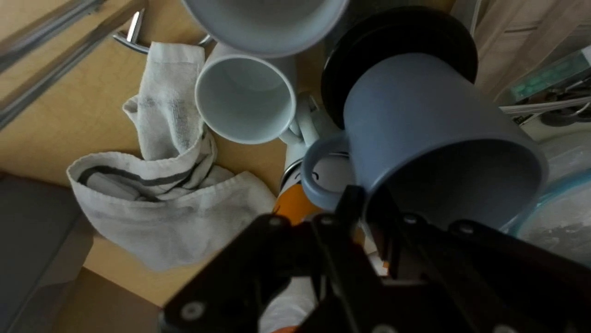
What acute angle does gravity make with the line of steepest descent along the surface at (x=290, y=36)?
10°.

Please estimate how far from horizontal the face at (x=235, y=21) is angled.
81°.

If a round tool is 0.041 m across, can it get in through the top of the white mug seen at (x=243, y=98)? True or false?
True.

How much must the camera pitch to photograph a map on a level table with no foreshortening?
42°.

